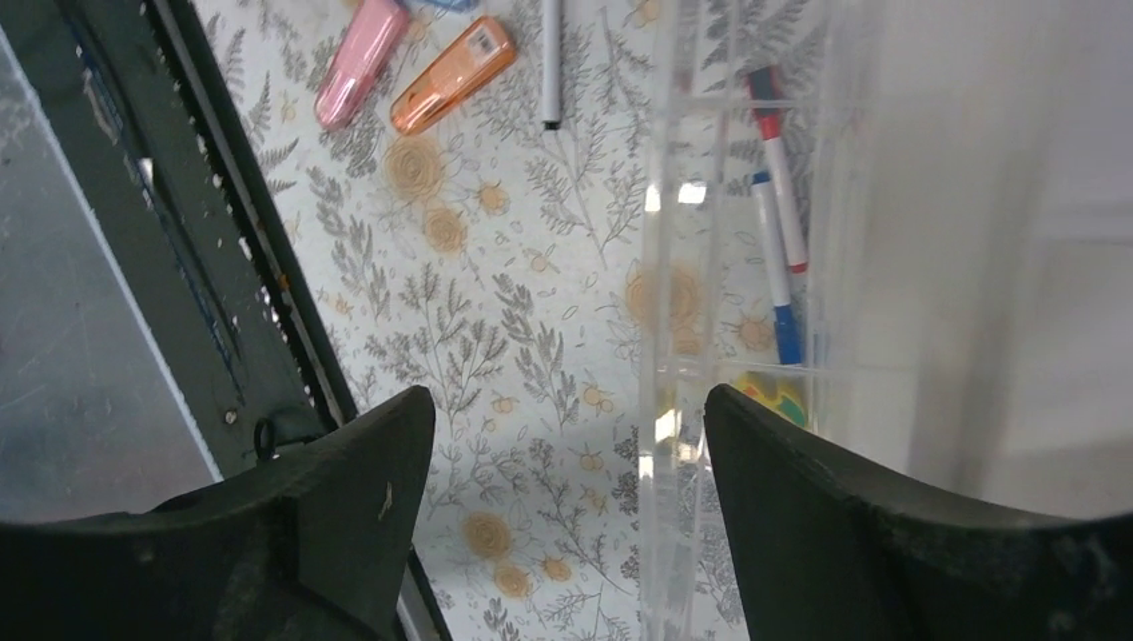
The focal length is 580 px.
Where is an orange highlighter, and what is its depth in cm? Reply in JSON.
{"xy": [477, 56], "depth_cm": 31.2}
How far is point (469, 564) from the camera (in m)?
0.432
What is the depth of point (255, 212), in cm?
39.7
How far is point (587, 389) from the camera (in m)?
0.366
